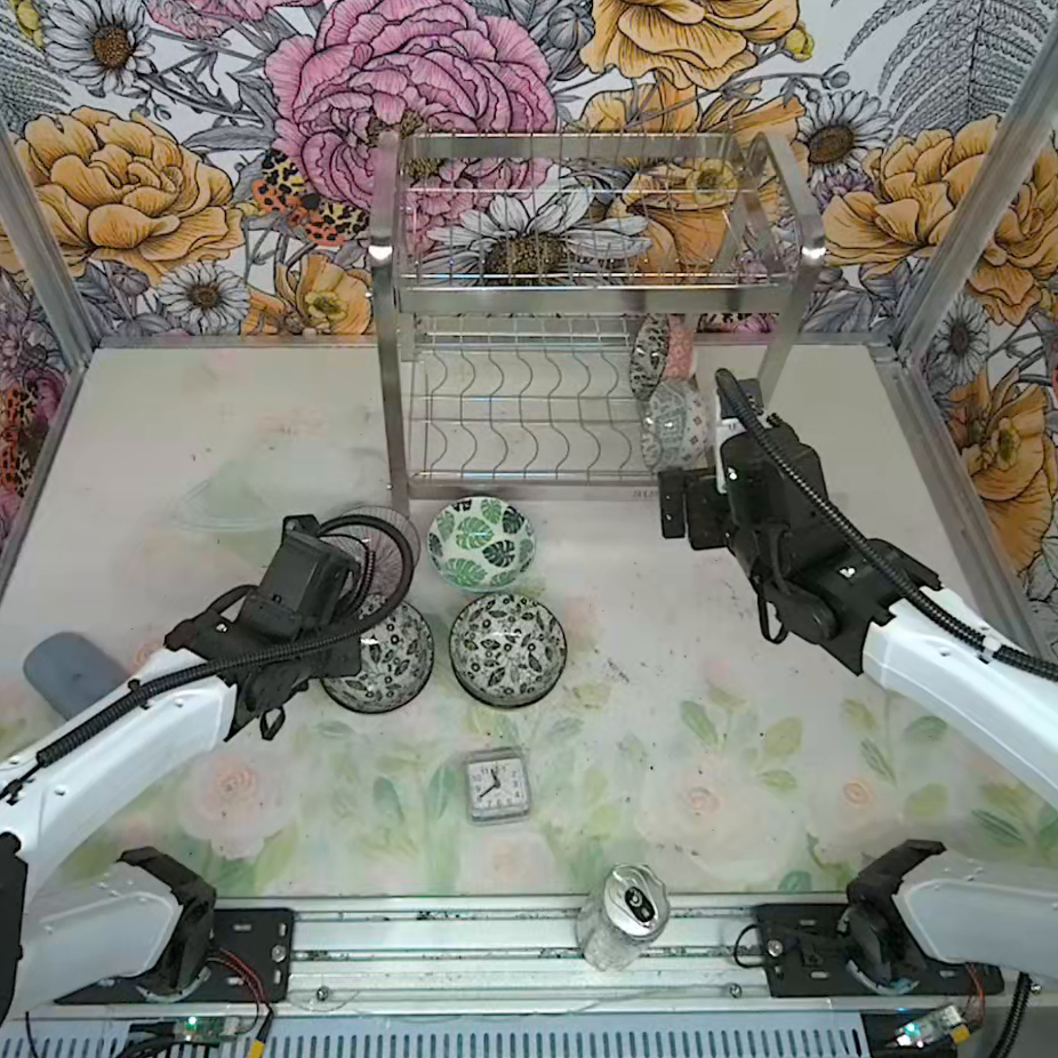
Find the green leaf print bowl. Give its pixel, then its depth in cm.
(474, 544), 100.6 cm
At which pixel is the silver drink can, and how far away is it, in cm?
(634, 902), 65.8 cm
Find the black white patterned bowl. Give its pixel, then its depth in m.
(506, 649), 0.905 m
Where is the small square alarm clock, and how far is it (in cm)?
(495, 778), 83.2 cm
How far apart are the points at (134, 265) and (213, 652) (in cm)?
72.5
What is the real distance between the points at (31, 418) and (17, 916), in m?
0.82
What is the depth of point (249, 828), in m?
0.82
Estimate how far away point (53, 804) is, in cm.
46.2
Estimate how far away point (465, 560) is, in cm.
99.6
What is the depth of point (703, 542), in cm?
75.8
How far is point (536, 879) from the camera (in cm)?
79.9
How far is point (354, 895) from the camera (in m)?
0.79
